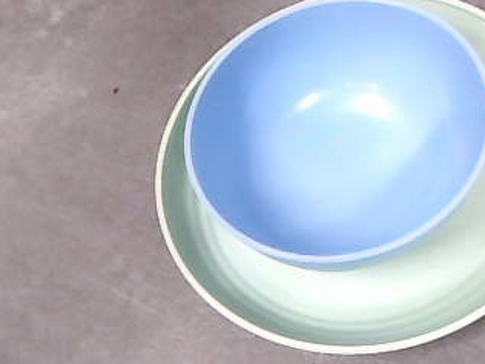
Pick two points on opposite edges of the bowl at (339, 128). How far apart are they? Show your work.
Actual size ~ 13.8 cm
Opposite edges: (199, 199), (479, 59)
Apparent size = sqrt((479 - 199)**2 + (199 - 59)**2) = 313 px
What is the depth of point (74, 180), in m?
0.402
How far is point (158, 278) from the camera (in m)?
0.366
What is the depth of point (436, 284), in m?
0.325
